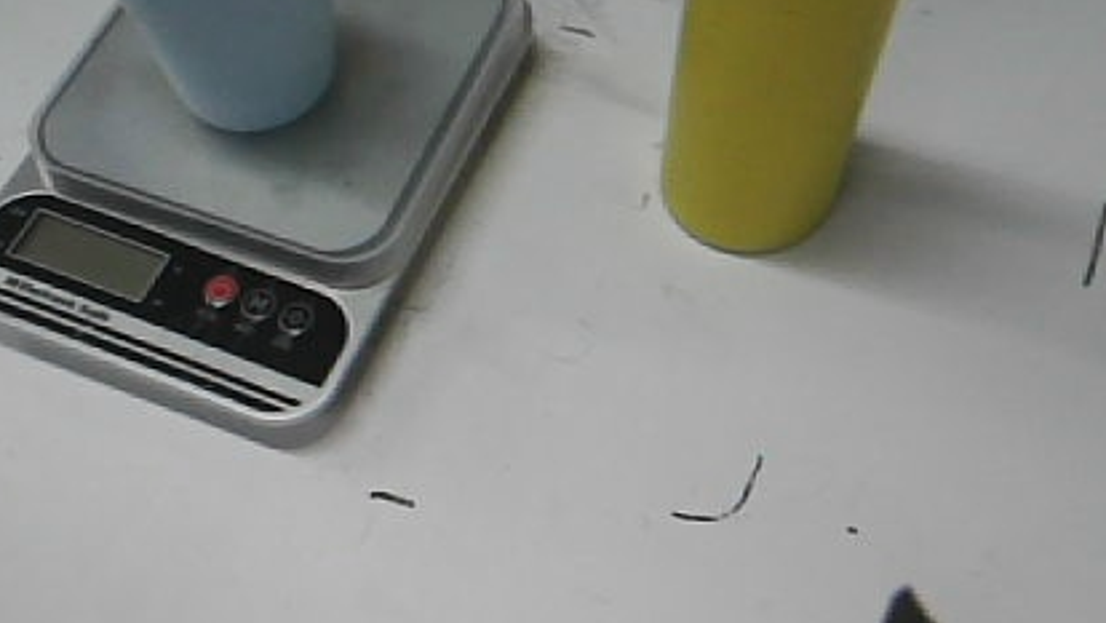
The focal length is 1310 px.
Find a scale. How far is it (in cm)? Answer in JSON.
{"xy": [212, 271], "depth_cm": 45.2}
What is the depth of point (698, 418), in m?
0.442
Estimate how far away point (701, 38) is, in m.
0.397
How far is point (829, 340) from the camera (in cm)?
45.4
